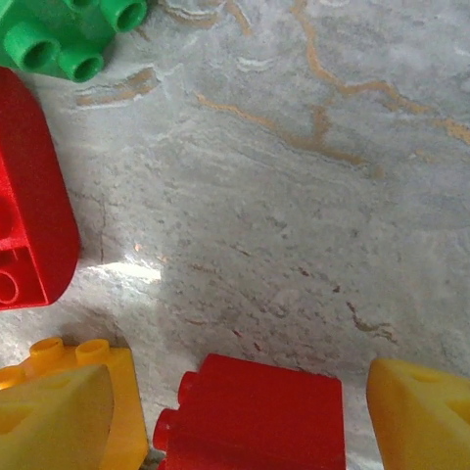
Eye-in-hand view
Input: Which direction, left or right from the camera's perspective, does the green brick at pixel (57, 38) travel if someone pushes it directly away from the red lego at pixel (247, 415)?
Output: left
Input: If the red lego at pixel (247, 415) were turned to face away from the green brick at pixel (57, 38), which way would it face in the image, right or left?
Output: right
